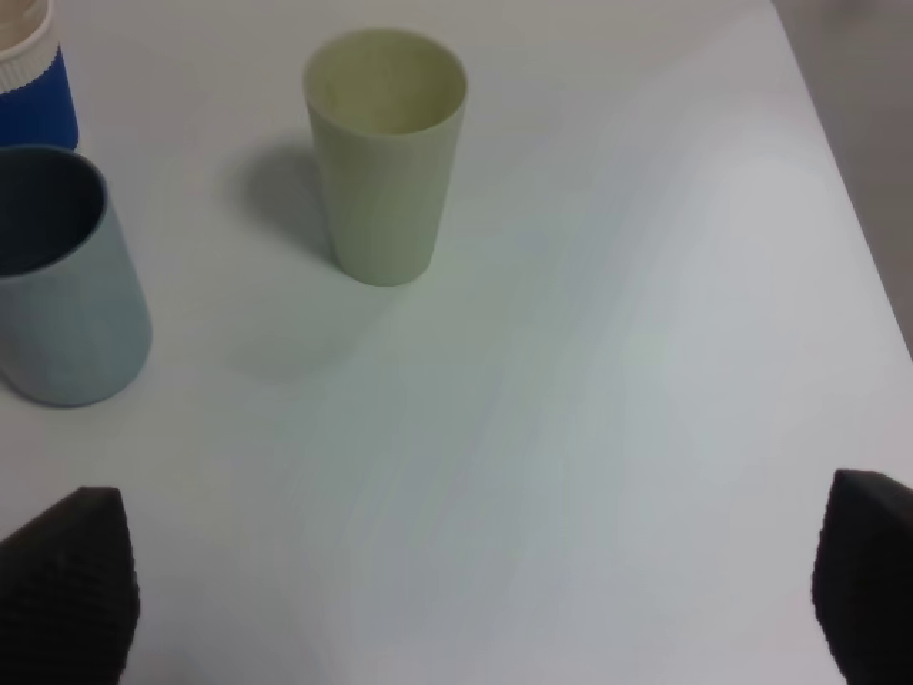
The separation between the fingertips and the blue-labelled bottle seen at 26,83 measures 0.395m.
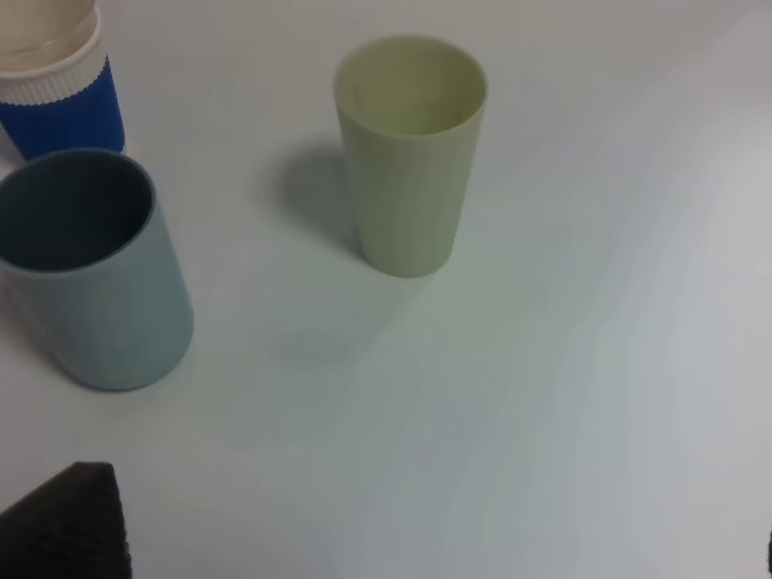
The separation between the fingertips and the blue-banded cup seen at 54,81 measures 0.383m.
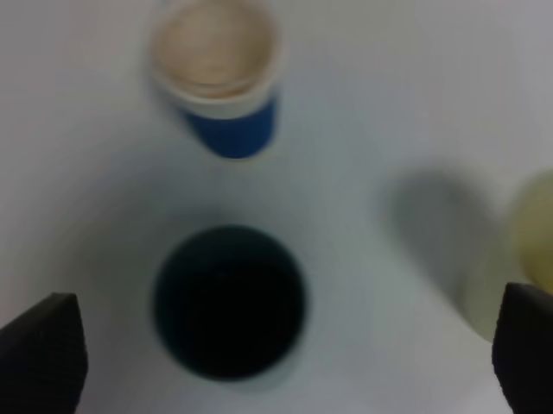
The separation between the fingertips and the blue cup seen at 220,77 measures 0.200m.
